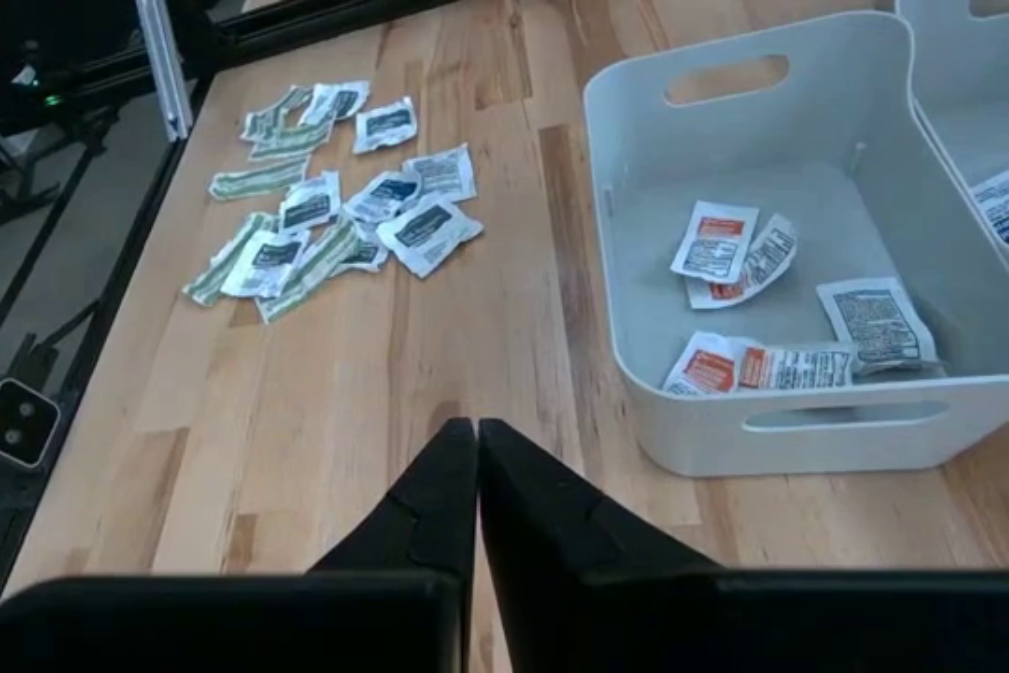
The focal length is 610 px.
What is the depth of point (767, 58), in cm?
38.8
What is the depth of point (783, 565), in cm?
22.6
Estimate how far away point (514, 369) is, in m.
0.312
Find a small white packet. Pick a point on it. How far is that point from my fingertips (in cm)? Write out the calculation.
Where the fingertips would meet: pixel (483, 438), depth ~ 10.9 cm
Small white packet: pixel (867, 301), depth ~ 26.9 cm
Ahead = object depth - fingertip depth = 26.9 - 10.9 = 16.0 cm
Right of the fingertips ~ 18.8 cm
Down from the fingertips ~ -3.3 cm
Distance = sqrt(ahead**2 + right**2 + down**2) = sqrt(16.0**2 + 18.8**2 + (-3.3)**2) = 24.9 cm
